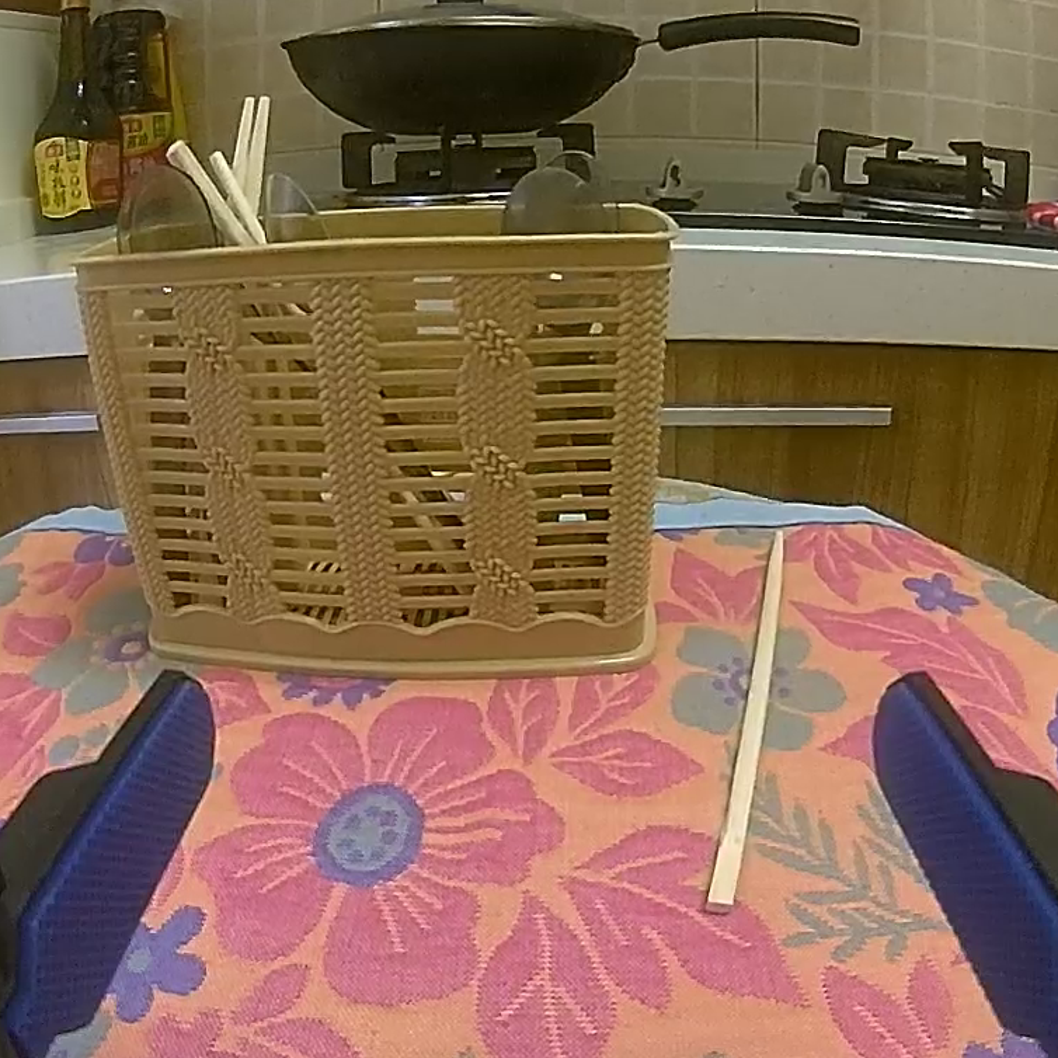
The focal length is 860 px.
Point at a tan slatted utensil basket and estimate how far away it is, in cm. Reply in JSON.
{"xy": [386, 441], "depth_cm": 25.2}
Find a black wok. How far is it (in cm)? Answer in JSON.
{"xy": [465, 61], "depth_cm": 59.8}
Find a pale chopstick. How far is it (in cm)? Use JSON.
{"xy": [776, 561], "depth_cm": 34.0}
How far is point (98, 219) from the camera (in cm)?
78.1
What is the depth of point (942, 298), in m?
0.439
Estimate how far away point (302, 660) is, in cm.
28.3
